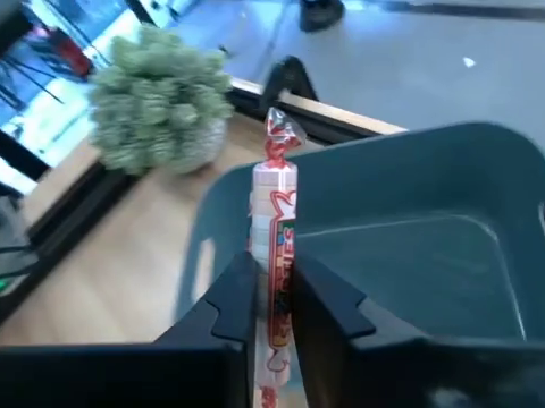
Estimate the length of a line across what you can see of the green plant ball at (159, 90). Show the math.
Actual span ≈ 12.9 cm
Endpoints: (157, 28), (163, 166)
Span in pixels = √((163 − 157)² + (166 − 28)²) = 138 px
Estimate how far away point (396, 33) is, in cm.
167.0
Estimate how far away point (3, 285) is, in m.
0.409
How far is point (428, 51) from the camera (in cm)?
152.7
